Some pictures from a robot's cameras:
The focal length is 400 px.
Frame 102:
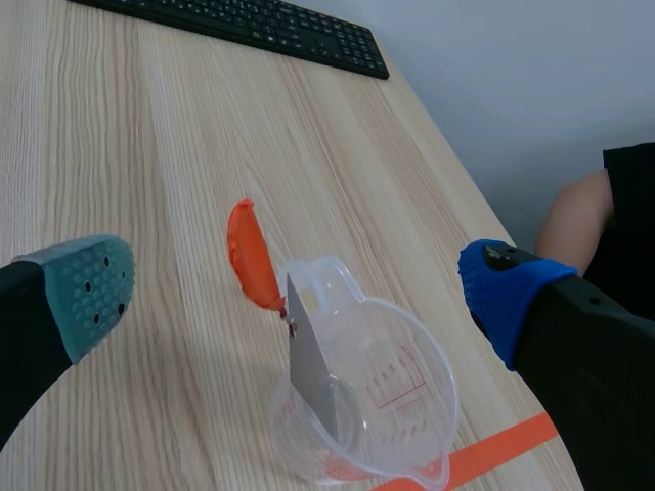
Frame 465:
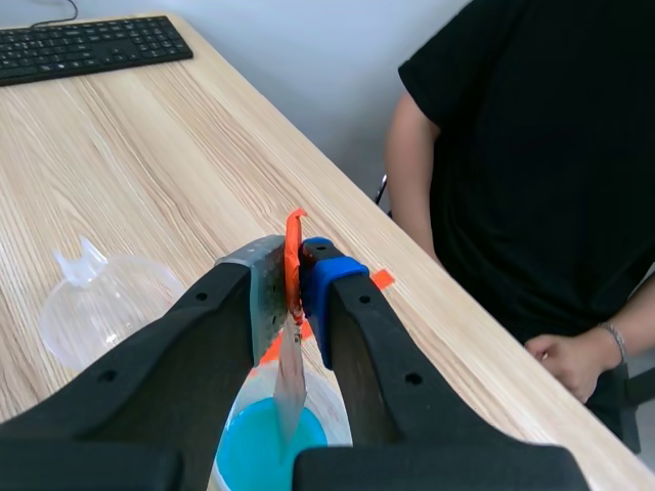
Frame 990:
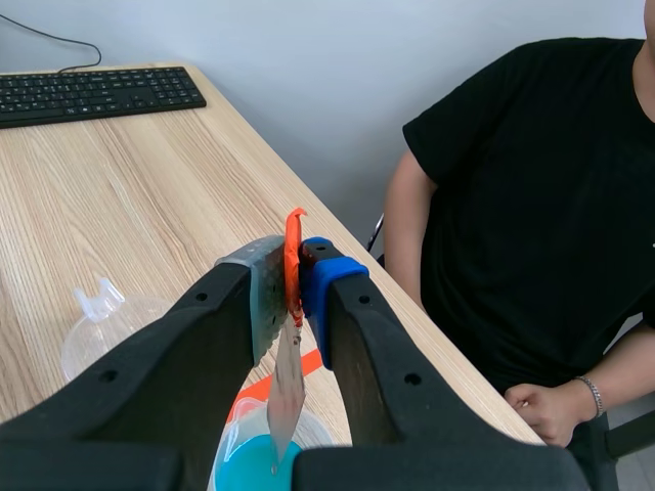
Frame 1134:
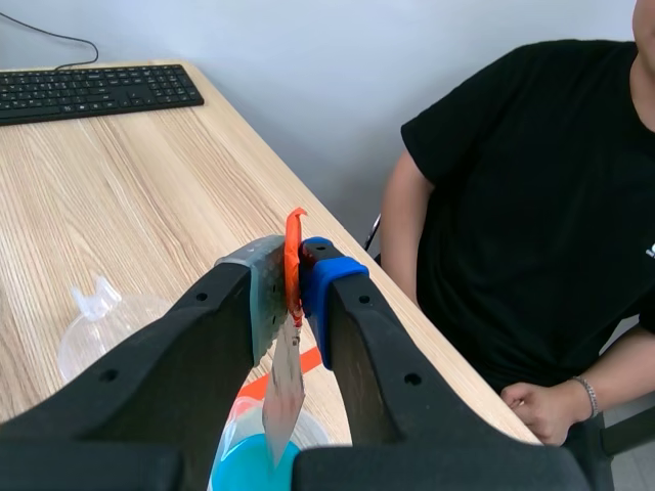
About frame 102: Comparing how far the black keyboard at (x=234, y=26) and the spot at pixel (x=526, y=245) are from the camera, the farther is the spot at pixel (x=526, y=245).
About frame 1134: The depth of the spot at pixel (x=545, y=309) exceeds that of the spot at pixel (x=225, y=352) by 20.4 in.
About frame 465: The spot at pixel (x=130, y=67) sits 23.8 in from the camera.
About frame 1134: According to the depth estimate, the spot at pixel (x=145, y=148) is 23.4 in from the camera.
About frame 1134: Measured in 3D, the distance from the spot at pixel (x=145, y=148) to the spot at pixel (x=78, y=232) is 7.1 in.
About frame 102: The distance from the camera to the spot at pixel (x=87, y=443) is 8.2 in.
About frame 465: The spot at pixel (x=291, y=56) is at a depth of 30.7 in.
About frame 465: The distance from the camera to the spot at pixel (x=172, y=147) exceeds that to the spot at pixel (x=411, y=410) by 18.2 in.
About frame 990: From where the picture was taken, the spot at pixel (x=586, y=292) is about 22.8 in away.
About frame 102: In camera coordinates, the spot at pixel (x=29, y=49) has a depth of 13.6 in.
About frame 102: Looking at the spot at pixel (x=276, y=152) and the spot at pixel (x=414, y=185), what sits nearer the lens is the spot at pixel (x=276, y=152).
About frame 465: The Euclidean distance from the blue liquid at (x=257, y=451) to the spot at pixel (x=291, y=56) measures 27.8 in.
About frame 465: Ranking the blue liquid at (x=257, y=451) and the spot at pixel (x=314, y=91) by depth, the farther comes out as the spot at pixel (x=314, y=91).
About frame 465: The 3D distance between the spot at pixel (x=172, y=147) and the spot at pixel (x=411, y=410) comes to 21.0 in.
